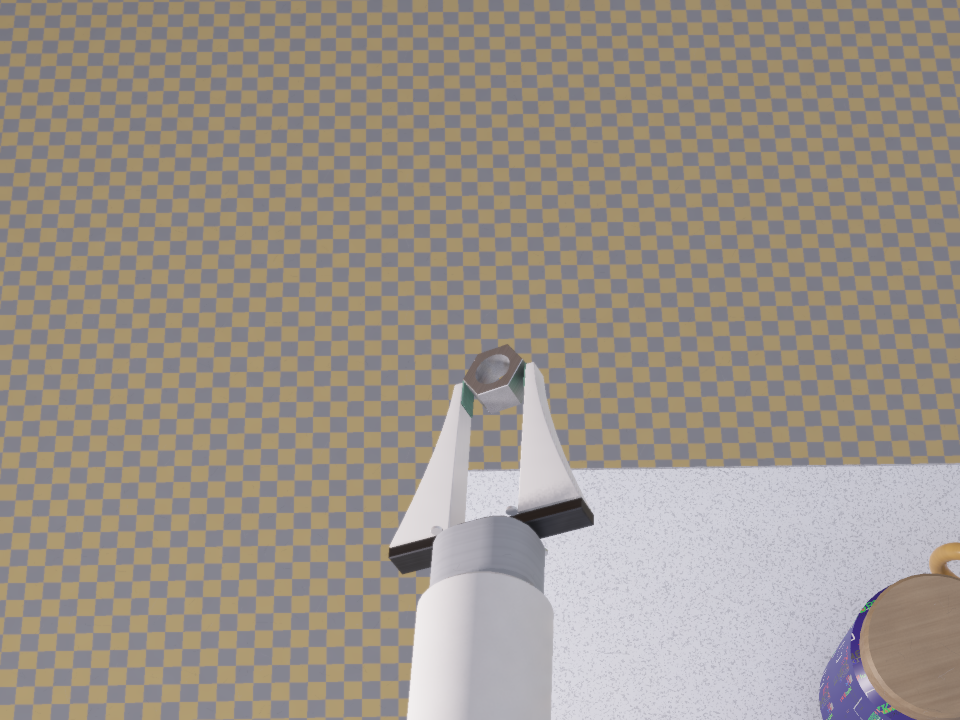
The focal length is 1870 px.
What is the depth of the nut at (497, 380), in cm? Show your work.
Real size ≈ 2.7 cm
Edge pixels: (477, 399), (521, 358)
Apparent size = √((521 - 477)² + (399 - 358)²) = 60 px
Depth = focal length · real size / apparent size = 1870 · 2.7 / 60 = 84.2 cm
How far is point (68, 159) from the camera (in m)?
2.08
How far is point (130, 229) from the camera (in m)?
2.04
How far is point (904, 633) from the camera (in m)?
0.96
